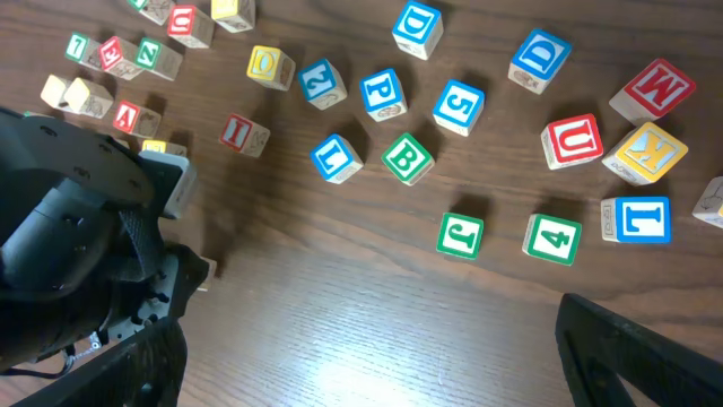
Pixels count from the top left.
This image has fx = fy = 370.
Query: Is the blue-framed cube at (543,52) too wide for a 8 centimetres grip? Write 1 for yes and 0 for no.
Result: 0
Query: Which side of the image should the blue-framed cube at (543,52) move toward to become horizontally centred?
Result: left
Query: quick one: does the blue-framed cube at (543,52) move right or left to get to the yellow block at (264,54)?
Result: left
